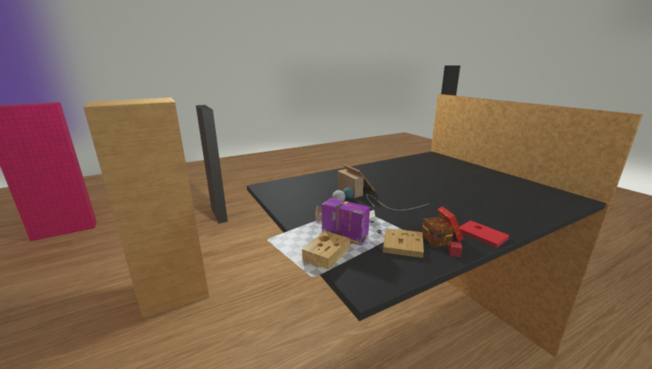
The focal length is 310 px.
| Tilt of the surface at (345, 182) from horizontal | 90° |
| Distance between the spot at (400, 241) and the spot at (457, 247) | 176 mm |
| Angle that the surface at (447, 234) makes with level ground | 90° |
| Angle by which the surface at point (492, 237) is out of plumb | 89° |
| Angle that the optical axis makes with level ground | 21° |
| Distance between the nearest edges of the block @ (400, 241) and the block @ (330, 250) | 109 mm |
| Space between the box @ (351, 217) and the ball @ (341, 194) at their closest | 193 mm |
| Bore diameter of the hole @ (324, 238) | 37 mm |
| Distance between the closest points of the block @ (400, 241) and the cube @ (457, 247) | 82 mm |
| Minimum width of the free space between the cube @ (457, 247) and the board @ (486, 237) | 115 mm |
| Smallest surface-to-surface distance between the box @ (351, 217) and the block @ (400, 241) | 57 mm |
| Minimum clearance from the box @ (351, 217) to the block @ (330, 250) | 30 mm |
